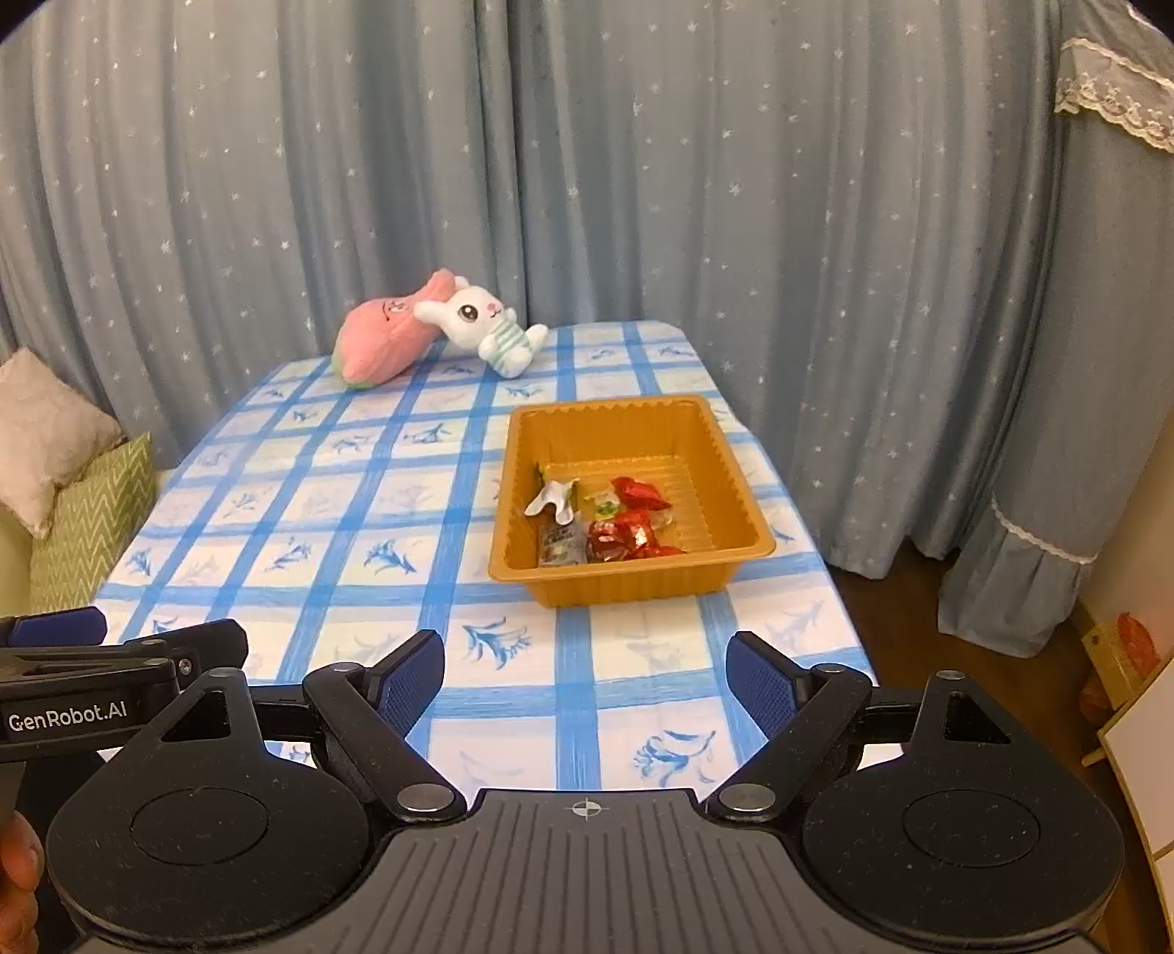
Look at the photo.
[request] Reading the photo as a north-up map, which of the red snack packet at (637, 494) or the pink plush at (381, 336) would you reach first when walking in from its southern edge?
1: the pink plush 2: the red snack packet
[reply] 2
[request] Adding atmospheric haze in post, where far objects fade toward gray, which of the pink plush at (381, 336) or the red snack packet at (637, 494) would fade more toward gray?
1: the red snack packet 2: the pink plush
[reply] 2
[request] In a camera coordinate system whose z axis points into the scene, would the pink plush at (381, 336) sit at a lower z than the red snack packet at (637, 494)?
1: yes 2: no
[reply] 2
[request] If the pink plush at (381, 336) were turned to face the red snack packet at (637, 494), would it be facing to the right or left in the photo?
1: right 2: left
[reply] 1
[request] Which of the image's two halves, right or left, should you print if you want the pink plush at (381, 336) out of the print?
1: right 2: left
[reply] 1
